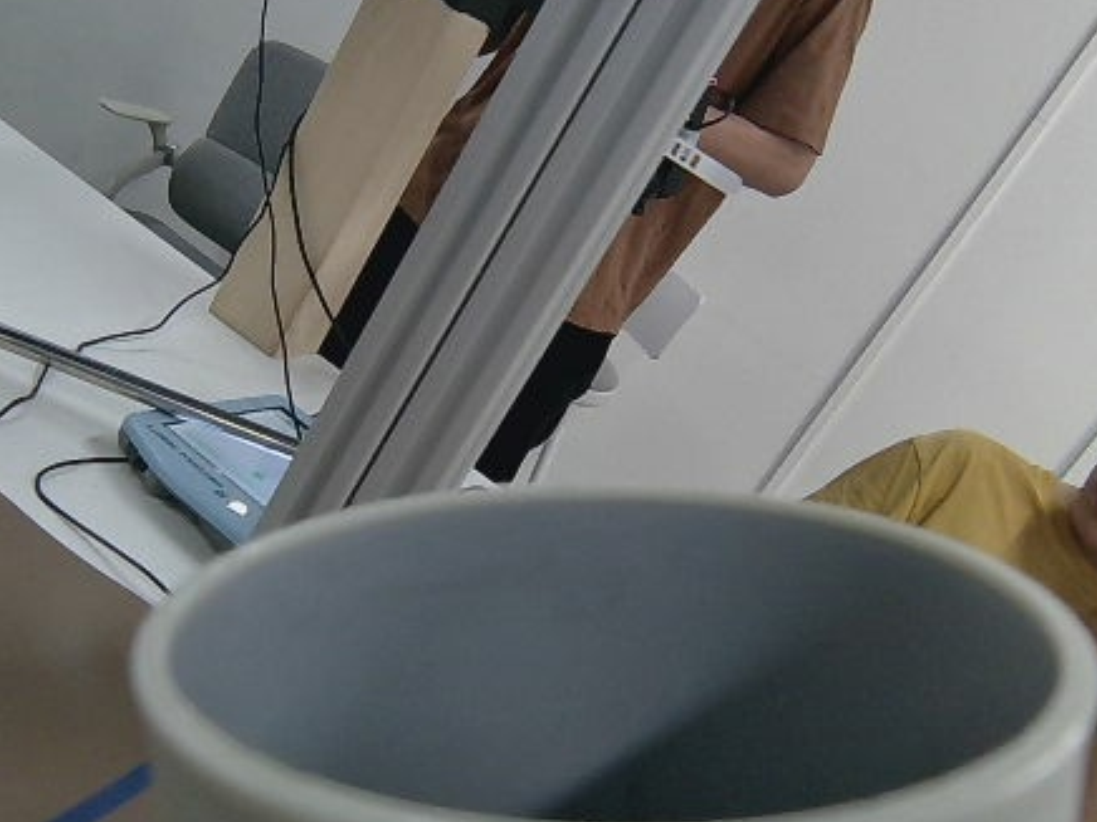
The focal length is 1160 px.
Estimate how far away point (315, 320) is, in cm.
123.2
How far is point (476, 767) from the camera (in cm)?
14.3
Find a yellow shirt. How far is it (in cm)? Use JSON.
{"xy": [959, 486], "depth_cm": 139.6}
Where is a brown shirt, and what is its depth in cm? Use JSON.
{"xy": [786, 66], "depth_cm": 153.4}
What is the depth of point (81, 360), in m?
0.922
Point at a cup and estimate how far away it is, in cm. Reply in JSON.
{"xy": [517, 757], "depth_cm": 14.4}
